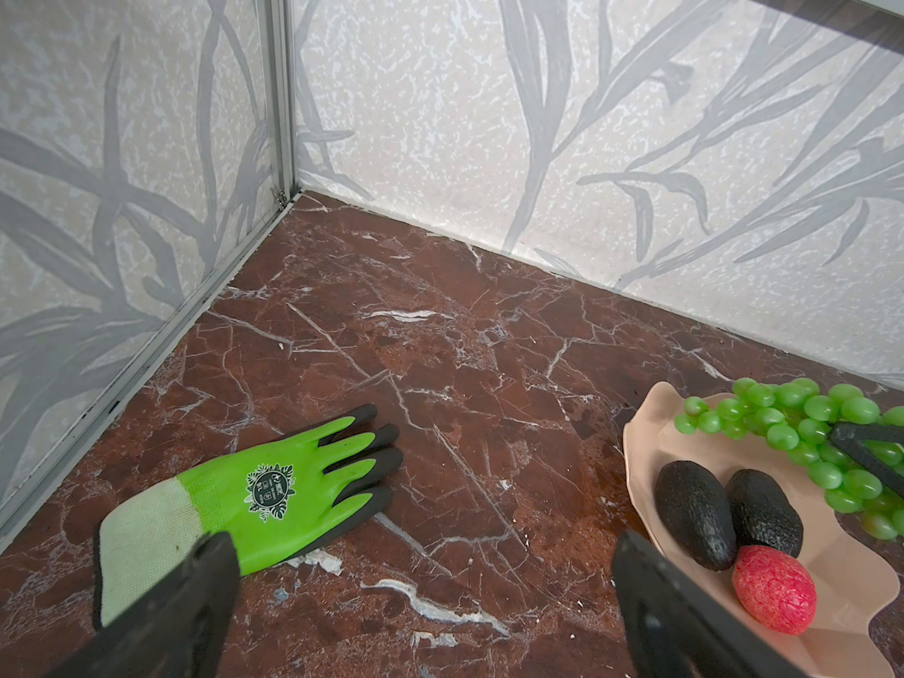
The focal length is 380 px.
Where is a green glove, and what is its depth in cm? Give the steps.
Location: (288, 492)
Endpoints: (224, 456), (264, 567)
Span in pixels = √((264 − 224)² + (567 − 456)²) = 118 px
True span ≈ 9.2 cm
Distance = focal length × true span / span in pixels = 380 × 9.2 / 118 = 29.6 cm
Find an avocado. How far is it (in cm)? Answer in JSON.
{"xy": [691, 498], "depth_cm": 36.5}
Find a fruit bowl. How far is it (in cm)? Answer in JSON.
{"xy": [857, 582], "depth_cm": 34.6}
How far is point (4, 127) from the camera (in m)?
0.264
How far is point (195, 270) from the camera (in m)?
0.506
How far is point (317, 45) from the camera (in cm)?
51.6
